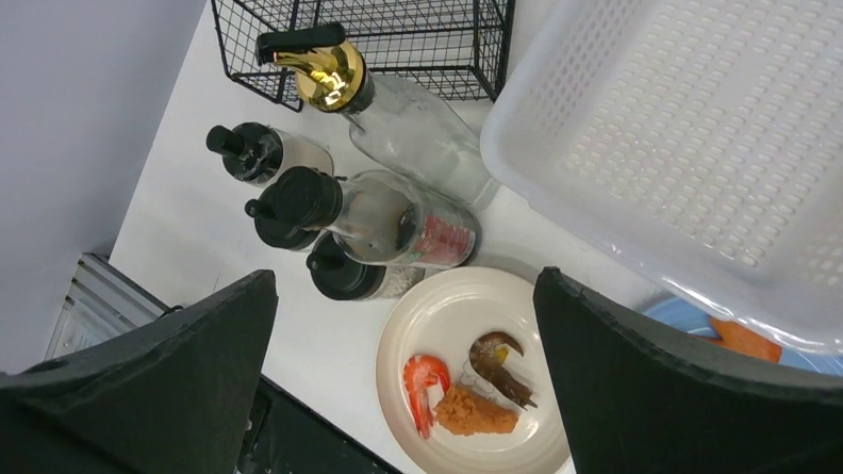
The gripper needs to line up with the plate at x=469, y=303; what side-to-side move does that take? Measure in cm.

right: 5.9 centimeters

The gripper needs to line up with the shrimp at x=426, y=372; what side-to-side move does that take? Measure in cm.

right: 1.7 centimeters

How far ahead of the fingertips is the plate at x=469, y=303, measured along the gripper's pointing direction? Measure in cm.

~13.9 centimeters

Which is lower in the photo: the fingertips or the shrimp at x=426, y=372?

the shrimp at x=426, y=372

